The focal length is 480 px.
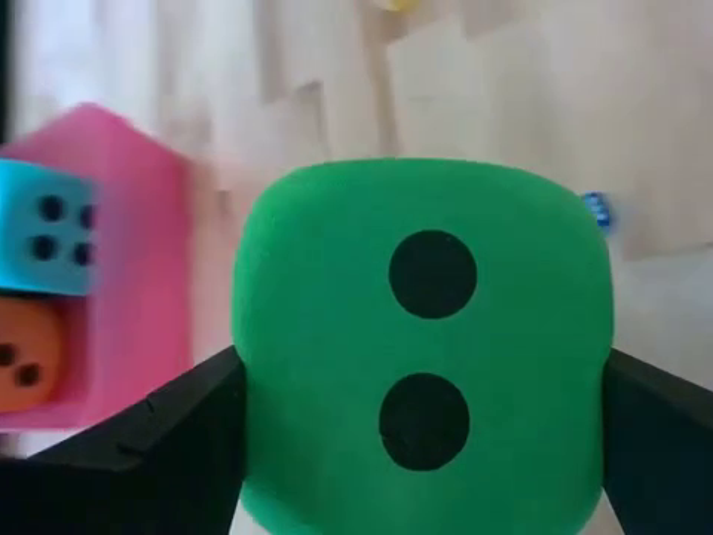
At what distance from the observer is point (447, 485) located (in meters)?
0.086

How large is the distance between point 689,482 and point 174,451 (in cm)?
7.4

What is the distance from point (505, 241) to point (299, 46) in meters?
0.251

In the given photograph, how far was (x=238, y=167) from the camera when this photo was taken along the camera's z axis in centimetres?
30.9

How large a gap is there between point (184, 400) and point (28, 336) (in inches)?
13.80

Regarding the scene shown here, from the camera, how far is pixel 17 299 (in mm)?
359

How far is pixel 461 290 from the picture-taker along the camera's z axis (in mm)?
90

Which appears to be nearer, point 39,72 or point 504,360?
point 504,360

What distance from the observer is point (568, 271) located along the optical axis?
0.292 ft

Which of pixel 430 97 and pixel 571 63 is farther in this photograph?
pixel 430 97

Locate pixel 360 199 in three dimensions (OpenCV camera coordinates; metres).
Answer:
(0.001, -0.013, 0.093)

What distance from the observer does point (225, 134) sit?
1.049ft

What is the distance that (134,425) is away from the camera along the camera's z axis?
6.6cm

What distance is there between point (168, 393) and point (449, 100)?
0.206 metres

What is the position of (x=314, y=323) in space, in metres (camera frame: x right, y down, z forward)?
(-0.008, 0.010, 0.091)

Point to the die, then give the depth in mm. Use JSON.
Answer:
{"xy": [424, 345], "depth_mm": 89}

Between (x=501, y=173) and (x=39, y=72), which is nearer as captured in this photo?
(x=501, y=173)

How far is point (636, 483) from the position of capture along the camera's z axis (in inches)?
3.12
